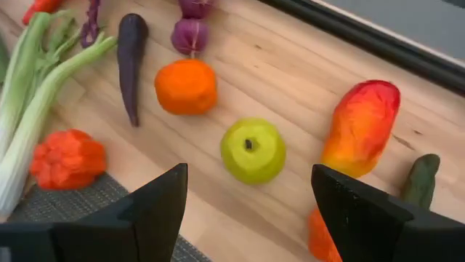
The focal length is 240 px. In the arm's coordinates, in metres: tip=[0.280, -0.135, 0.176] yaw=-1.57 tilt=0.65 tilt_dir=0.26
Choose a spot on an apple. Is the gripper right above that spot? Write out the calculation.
Apple: pixel (253, 148)
Where the gripper would land: (268, 186)
Offset right in the image: about -0.011 m
Offset up in the image: about 0.035 m
Image right, in the arm's axes = (cos(yaw), sin(yaw)) = (cos(-1.57), sin(-1.57)) = (0.001, -1.000)
Image up, in the arm's axes = (-sin(yaw), cos(yaw)) = (1.000, 0.001)
Move = offset right * image right + offset up * image up = -0.011 * (0.001, -1.000) + 0.035 * (1.000, 0.001) = (0.035, 0.011) m
New position = tip + move = (0.280, -0.135) + (0.035, 0.011) = (0.315, -0.124) m
Distance to move = sqrt(0.035^2 + 0.011^2) = 0.037 m
Lined up (within 0.02 m)? 0.037 >= 0.02, so no
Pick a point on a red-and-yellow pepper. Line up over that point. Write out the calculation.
Red-and-yellow pepper: pixel (361, 126)
Where the gripper would land: (268, 186)
Offset right in the image: about 0.097 m
Offset up in the image: about 0.056 m
Image right, in the arm's axes = (cos(yaw), sin(yaw)) = (cos(-1.57), sin(-1.57)) = (0.001, -1.000)
Image up, in the arm's axes = (-sin(yaw), cos(yaw)) = (1.000, 0.001)
Move = offset right * image right + offset up * image up = 0.097 * (0.001, -1.000) + 0.056 * (1.000, 0.001) = (0.056, -0.097) m
New position = tip + move = (0.280, -0.135) + (0.056, -0.097) = (0.336, -0.232) m
Distance to move = sqrt(0.056^2 + (-0.097)^2) = 0.112 m
Already lined up (within 0.02 m)? 0.112 >= 0.02, so no
